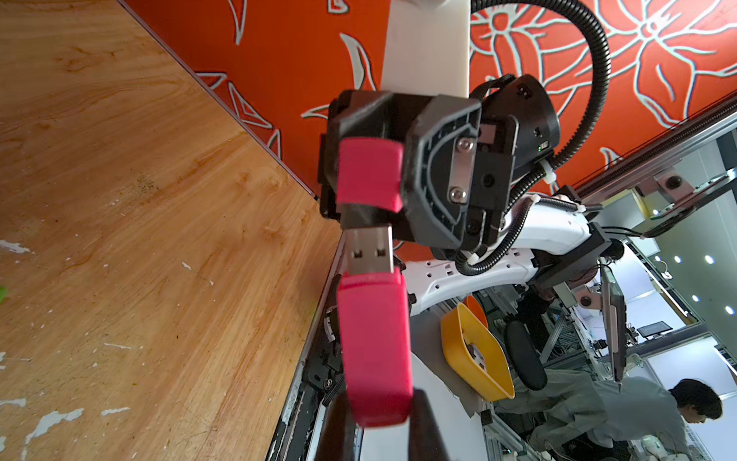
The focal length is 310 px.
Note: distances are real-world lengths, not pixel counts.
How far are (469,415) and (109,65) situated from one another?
2.826ft

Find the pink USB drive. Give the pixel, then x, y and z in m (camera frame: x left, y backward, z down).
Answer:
[375, 351], at (-0.002, -0.083, 0.030)

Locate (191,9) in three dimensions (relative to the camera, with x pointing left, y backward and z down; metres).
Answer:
(0.317, -0.581, -0.372)

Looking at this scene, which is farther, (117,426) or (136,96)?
(136,96)

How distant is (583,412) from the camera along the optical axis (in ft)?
6.70

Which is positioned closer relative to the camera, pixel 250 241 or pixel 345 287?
pixel 345 287

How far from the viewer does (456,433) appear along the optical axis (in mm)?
626

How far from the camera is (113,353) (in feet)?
0.96

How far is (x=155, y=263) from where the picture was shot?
1.172ft

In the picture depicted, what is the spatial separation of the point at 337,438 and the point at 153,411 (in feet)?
0.99

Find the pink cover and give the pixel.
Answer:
[369, 174]

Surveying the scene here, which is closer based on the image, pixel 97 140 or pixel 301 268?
pixel 97 140

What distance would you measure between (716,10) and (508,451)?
0.91m

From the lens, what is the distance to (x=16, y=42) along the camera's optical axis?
1.191ft

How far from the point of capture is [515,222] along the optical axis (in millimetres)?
305

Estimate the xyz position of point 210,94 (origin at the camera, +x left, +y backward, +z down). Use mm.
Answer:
(286, -588, -232)

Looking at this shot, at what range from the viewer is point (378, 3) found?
536 millimetres

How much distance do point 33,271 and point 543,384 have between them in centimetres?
185.9

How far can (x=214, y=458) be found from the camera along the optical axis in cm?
30.8
